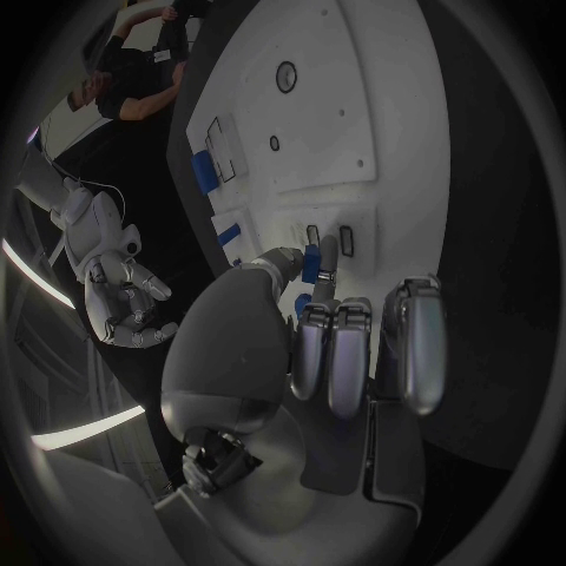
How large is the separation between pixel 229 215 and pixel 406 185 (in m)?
0.25

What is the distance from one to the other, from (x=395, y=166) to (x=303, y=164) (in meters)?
0.07

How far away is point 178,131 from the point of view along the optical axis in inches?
10.81

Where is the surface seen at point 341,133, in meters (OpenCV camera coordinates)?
(0.038, -0.082, 0.088)

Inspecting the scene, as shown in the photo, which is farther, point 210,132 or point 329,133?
point 210,132

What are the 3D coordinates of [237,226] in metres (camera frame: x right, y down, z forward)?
(-0.080, -0.074, 0.250)

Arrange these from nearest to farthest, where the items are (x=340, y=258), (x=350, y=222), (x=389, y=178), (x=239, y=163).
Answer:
(x=389, y=178) < (x=350, y=222) < (x=340, y=258) < (x=239, y=163)

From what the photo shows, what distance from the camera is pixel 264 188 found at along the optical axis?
18.2cm

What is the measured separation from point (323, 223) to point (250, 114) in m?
0.12

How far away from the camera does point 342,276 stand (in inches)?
6.56

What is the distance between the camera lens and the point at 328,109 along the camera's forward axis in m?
0.08

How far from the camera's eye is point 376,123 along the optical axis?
0.07 meters

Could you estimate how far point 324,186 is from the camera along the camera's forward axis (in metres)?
0.13

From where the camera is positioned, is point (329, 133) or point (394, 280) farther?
point (394, 280)

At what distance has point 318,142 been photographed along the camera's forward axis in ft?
0.33

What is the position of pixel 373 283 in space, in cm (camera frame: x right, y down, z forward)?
(8.4, 0.0, 14.2)

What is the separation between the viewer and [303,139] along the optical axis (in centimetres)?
10.8

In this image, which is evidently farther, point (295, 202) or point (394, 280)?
point (295, 202)

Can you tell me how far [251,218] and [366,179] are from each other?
18.0 centimetres

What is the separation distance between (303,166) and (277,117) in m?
0.04

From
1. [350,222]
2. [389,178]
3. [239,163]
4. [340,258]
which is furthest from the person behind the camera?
[239,163]

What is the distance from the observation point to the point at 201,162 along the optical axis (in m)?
0.21

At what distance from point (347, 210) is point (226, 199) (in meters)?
0.23
